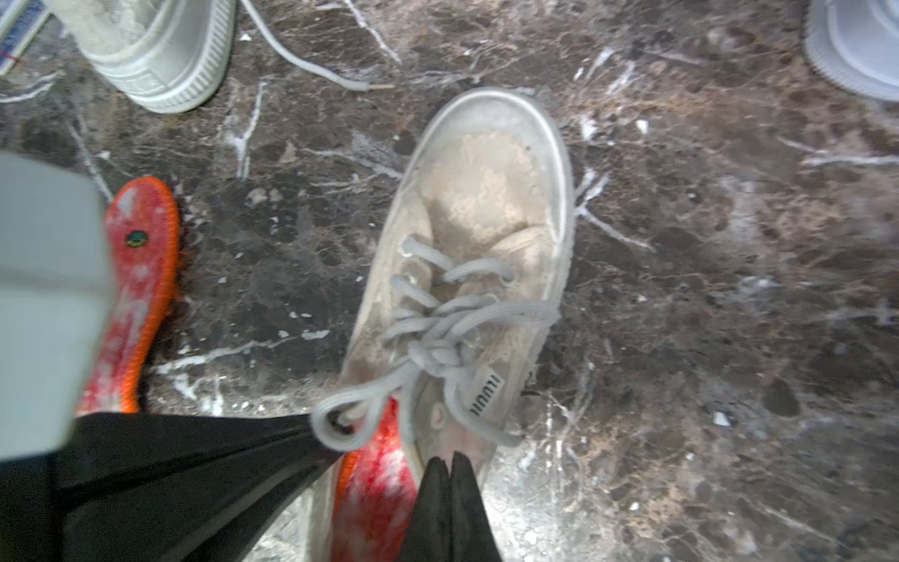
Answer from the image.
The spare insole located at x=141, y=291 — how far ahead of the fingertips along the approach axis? about 124 mm
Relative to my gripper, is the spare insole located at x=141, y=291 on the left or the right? left
